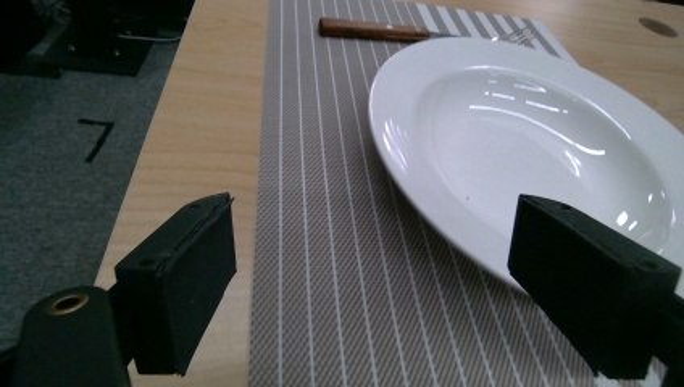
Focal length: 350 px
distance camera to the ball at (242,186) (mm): no ball visible
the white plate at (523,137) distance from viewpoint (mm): 240
